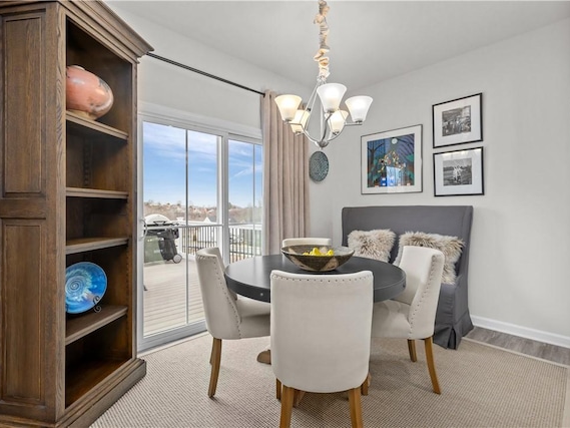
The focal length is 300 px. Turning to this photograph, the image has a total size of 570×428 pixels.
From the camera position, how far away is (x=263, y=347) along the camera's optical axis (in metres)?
2.62

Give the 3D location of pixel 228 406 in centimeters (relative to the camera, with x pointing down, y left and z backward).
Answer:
(116, 34, -182)

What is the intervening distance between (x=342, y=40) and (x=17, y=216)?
2.85m

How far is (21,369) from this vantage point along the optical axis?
4.97ft

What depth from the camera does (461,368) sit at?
7.44ft

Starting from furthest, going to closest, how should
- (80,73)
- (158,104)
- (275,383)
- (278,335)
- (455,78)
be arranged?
1. (455,78)
2. (158,104)
3. (275,383)
4. (80,73)
5. (278,335)

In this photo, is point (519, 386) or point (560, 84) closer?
point (519, 386)

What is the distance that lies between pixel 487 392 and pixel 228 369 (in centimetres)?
173

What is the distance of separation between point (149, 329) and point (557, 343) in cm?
353

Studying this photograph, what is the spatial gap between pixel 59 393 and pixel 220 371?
1.01 m

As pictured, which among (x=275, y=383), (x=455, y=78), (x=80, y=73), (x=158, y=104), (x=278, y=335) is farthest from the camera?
(x=455, y=78)

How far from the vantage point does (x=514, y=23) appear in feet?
8.81

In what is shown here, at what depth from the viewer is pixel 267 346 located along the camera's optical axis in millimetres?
2645

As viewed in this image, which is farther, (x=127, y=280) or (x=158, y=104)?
(x=158, y=104)

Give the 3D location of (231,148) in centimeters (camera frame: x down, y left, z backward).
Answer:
(-69, 57, -323)

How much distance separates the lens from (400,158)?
367cm

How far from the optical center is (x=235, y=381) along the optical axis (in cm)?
209

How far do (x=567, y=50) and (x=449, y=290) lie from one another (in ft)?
7.39

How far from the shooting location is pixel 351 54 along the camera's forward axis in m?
3.15

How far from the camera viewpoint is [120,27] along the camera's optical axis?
183 cm

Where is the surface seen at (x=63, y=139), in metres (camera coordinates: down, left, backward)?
(-0.37, 1.12, -1.51)

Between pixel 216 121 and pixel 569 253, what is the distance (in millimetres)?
3350

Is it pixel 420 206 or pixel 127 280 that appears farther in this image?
pixel 420 206
